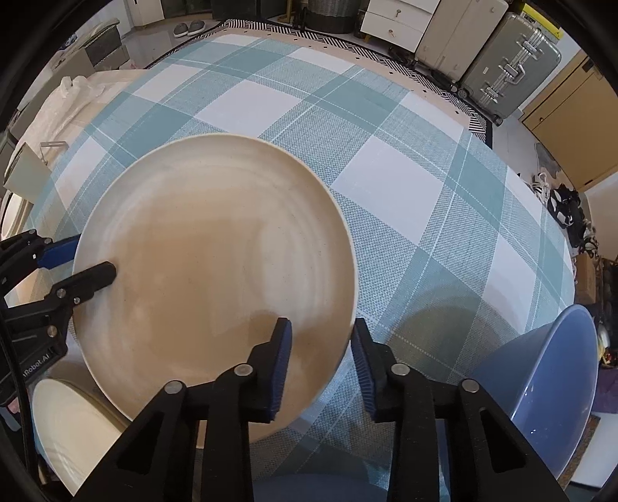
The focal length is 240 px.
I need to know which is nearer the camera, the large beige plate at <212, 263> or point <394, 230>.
the large beige plate at <212, 263>
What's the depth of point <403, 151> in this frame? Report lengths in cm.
19 cm
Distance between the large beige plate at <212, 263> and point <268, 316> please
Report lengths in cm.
5 cm
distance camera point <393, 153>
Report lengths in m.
0.19 m
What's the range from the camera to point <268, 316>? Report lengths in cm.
14 cm
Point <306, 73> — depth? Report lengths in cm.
20 cm
